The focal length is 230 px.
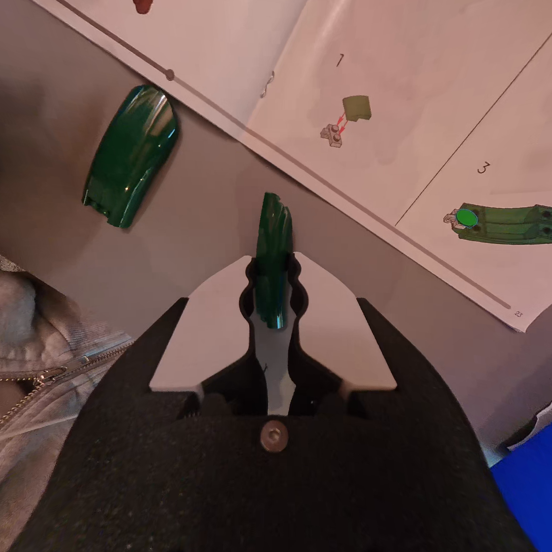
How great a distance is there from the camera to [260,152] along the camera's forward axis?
0.419 ft

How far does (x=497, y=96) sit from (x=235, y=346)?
0.526ft

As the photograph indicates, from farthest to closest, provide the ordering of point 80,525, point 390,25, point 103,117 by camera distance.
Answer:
point 103,117, point 390,25, point 80,525

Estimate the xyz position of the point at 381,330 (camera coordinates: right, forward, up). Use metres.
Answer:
(0.036, 0.080, -0.019)

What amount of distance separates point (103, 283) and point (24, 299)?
0.182 ft

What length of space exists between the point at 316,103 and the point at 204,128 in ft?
0.205

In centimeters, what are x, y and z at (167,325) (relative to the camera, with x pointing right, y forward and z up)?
(-3.8, 8.1, -1.7)

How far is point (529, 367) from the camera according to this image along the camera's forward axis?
143mm

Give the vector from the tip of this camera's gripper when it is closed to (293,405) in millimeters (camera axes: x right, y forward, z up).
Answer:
(15, 35, -110)

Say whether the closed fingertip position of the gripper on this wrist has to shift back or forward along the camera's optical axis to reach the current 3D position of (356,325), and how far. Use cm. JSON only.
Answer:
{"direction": "back", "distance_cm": 6.2}

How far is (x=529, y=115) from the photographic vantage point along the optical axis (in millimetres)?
108

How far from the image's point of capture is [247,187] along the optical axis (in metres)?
0.137

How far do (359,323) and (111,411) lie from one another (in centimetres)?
7.6

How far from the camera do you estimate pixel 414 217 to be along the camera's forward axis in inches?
5.04

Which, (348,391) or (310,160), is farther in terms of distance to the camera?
(310,160)

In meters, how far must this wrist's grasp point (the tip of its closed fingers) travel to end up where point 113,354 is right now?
0.164

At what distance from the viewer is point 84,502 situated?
41 millimetres

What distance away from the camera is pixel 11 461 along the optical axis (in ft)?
0.458

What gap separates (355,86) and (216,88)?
2.76 inches

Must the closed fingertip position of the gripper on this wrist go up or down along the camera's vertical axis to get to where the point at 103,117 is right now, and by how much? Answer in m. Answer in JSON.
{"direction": "up", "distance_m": 0.083}

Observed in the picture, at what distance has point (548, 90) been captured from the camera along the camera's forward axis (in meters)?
0.104

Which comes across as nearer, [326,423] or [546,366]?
[326,423]

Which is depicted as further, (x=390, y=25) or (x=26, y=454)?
(x=26, y=454)

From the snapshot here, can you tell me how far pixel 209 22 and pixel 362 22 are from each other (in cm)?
7.3

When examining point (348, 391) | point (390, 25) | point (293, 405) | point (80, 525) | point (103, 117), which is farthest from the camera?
point (293, 405)

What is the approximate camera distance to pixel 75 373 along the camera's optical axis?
7.06 inches

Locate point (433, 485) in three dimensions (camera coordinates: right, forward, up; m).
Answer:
(0.029, 0.043, -0.039)
